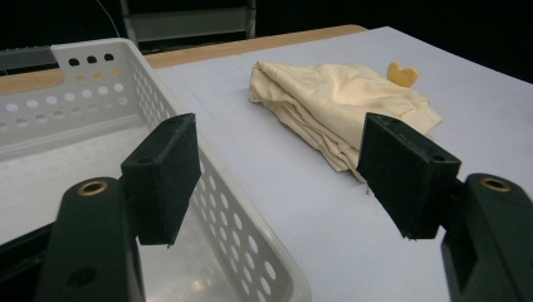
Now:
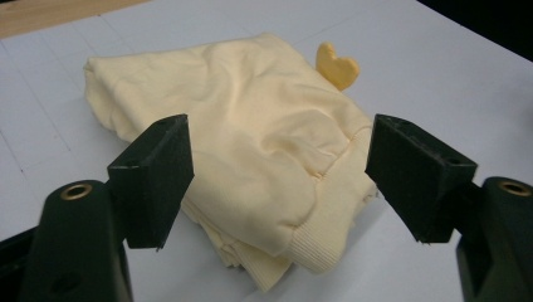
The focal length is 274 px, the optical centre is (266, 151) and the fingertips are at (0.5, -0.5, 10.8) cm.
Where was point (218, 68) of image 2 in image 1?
[324, 74]
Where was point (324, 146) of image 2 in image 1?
[399, 105]
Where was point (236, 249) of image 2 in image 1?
[348, 154]
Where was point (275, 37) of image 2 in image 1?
[358, 64]
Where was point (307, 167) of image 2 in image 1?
[390, 112]
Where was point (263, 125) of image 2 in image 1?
[356, 102]
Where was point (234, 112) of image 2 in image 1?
[337, 96]
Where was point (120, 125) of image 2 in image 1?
[274, 93]
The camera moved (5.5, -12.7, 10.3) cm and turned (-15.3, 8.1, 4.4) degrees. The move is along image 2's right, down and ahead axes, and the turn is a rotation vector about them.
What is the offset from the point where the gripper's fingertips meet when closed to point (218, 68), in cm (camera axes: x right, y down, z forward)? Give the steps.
Same point in image 1: (324, 74)
Lens distortion: small
Corrected for the turn = (324, 74) rotated by (15.3, -8.1, -4.4) degrees = (279, -14)
Disparity in y = -14 - 68 = -82 px
Pixels from centre = -14 - 151 = -165 px
Depth = (focal length * move down - pixels from centre * move ahead) / disparity = (274 * (-12.7) - (-165) * 10.3) / (-82) = (-3479.8 - (-1699.5)) / (-82) = -1780.3 / (-82) = 21.7 cm
Right of the camera = (x - centre x) * depth / focal length = (218 - 266) * 21.7 / 274 = -3.8 cm
Down from the camera = (y - centre y) * depth / focal length = (68 - 151) * 21.7 / 274 = -6.6 cm
From the fingertips = (right, down, depth) - fingertips = (-3.8, -6.6, 21.7) - (0.5, -0.5, 10.8) = (-4.3, -6.1, 10.9) cm
Between the fingers? no
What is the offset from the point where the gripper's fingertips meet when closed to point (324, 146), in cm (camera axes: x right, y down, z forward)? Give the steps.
Same point in image 1: (399, 105)
Lens distortion: small
Corrected for the turn = (399, 105) rotated by (15.3, -8.1, -4.4) degrees = (356, 20)
Disparity in y = 20 - 146 = -126 px
Pixels from centre = 20 - 151 = -131 px
Depth = (focal length * move down - pixels from centre * move ahead) / disparity = (274 * (-12.7) - (-131) * 10.3) / (-126) = (-3479.8 - (-1349.3)) / (-126) = -2130.5 / (-126) = 16.9 cm
Right of the camera = (x - centre x) * depth / focal length = (324 - 266) * 16.9 / 274 = 3.6 cm
Down from the camera = (y - centre y) * depth / focal length = (146 - 151) * 16.9 / 274 = -0.3 cm
From the fingertips = (right, down, depth) - fingertips = (3.6, -0.3, 16.9) - (0.5, -0.5, 10.8) = (3.1, 0.2, 6.1) cm
Between the fingers? no
